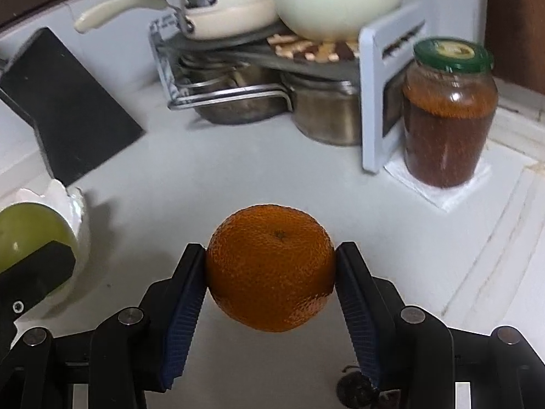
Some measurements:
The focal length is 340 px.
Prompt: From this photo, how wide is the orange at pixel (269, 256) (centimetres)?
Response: ~4.2 centimetres

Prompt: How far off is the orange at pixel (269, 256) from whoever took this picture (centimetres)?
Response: ~10.2 centimetres

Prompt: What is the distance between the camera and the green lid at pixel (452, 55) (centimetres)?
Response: ~27.0 centimetres

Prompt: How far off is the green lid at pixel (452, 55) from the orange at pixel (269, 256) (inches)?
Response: ~10.6 inches

